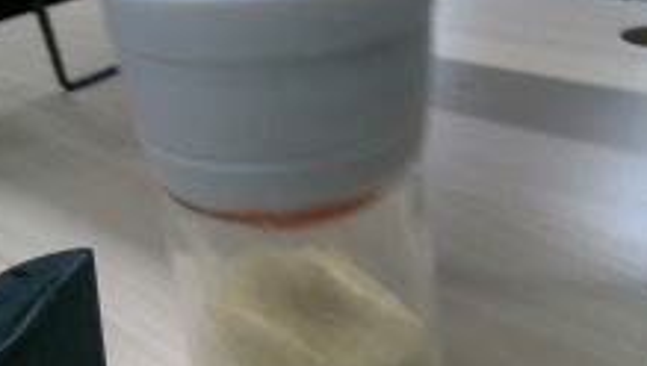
[request] between the surface at <621, 216> and the jar at <317, 323> which is further from camera
[reply] the surface at <621, 216>
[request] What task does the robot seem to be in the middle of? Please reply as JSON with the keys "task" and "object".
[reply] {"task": "possibly approaching a container to grasp it", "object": "clear container with a grey lid"}
[request] Are the camera and the surface at <580, 149> separated by more than 70 cm? Yes or no?
[reply] no
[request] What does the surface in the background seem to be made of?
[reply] It seems to be wood or a wood-look laminate, with a pale grain.
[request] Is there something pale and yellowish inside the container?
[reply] Yes, there's a pale yellowish substance that looks like powder inside it.
